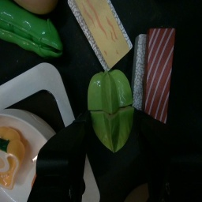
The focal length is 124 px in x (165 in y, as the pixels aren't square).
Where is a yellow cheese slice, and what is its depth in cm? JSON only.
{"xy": [98, 30], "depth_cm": 12.3}
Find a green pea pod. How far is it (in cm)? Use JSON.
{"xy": [27, 33], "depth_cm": 13.4}
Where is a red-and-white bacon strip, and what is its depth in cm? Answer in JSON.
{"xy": [157, 71], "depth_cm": 12.9}
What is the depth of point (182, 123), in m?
0.163
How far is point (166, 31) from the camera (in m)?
0.122
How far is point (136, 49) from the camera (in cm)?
14.2
